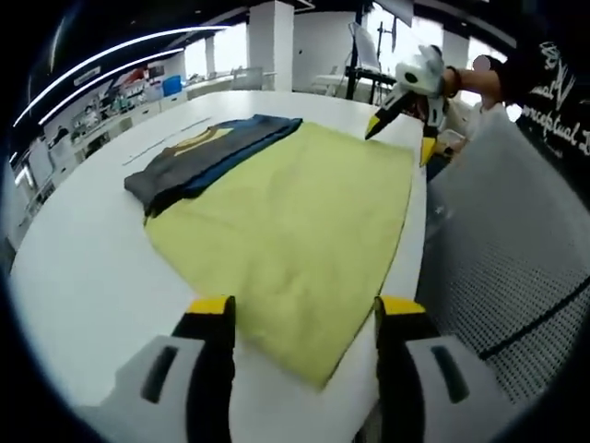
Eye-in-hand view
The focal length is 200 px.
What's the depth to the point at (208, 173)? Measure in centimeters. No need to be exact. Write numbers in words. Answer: Twenty-four centimetres
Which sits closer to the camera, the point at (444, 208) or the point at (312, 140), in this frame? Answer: The point at (444, 208)
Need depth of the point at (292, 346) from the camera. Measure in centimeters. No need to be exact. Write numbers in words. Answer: Eleven centimetres
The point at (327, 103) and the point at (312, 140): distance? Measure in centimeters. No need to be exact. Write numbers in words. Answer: Thirty-five centimetres
